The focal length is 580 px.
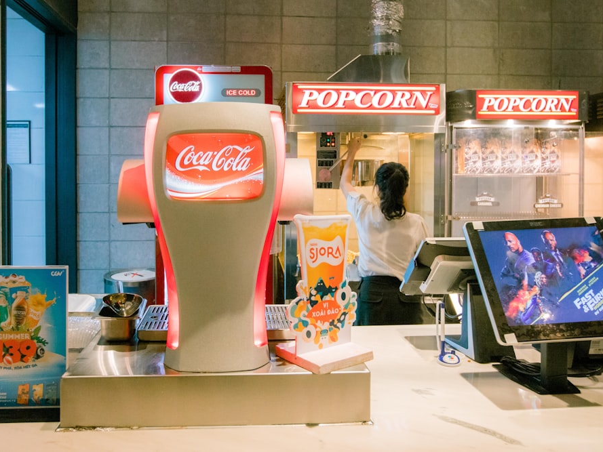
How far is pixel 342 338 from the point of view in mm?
1332

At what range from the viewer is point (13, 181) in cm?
456

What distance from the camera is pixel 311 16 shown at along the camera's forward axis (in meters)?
4.75

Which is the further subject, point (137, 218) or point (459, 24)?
point (459, 24)

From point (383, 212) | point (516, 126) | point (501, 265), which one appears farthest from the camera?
point (516, 126)

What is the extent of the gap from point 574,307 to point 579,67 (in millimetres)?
4299

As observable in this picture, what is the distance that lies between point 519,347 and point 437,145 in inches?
94.6

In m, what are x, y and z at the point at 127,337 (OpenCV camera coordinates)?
(-0.42, 0.27, 1.41)

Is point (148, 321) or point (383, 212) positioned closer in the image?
point (148, 321)

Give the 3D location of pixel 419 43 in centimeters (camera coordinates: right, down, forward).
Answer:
(99, -154, 488)

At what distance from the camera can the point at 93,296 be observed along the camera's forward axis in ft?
7.72

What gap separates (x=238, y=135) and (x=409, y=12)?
4.13 meters

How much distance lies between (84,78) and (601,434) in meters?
4.43

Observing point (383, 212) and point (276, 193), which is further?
point (383, 212)

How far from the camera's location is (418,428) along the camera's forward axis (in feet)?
4.03

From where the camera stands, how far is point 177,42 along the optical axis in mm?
4644

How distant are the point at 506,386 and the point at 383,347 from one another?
44 centimetres

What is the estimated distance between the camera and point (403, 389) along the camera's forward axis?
1.46 metres

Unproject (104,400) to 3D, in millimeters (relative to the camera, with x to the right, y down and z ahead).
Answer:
(-406, 361, 1194)

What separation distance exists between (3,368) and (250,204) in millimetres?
652

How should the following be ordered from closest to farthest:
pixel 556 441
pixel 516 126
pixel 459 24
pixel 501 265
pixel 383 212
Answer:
pixel 556 441, pixel 501 265, pixel 383 212, pixel 516 126, pixel 459 24

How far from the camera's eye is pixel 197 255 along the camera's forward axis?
1.20 meters

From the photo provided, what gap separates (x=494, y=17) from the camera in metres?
4.96
